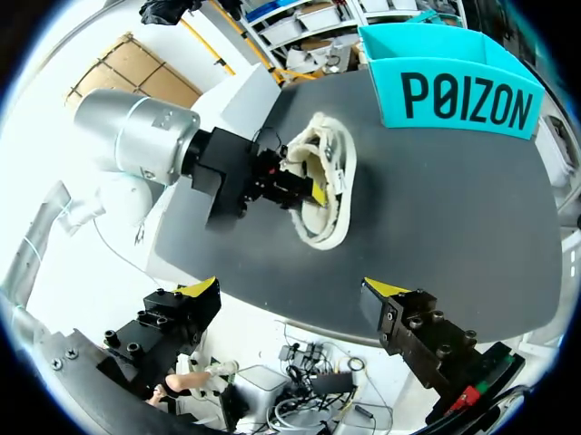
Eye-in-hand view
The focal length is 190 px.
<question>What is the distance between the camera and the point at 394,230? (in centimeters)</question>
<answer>25.5 cm</answer>
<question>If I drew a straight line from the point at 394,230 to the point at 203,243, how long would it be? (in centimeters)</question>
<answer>43.2 cm</answer>
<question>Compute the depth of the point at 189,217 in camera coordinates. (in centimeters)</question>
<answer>54.4 cm</answer>
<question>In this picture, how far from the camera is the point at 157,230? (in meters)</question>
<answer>0.981 m</answer>
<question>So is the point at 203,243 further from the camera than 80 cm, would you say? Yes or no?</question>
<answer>no</answer>
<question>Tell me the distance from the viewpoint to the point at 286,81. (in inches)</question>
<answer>80.5 in</answer>
